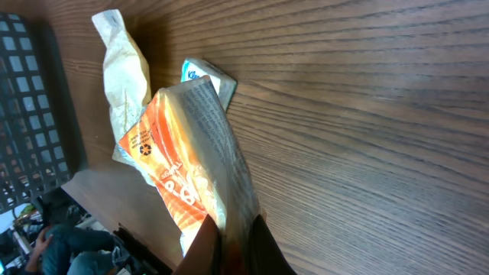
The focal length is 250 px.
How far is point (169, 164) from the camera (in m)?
0.094
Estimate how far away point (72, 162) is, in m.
0.550
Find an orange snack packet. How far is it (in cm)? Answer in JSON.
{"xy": [179, 142], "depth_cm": 8.4}
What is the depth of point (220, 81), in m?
0.227
